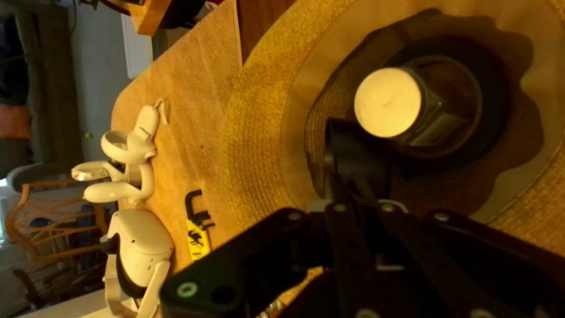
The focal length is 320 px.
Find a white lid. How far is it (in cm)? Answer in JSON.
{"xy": [389, 94], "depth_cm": 19.7}
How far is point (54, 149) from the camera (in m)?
3.66
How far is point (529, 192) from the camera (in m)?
0.16
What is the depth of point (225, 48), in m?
0.48
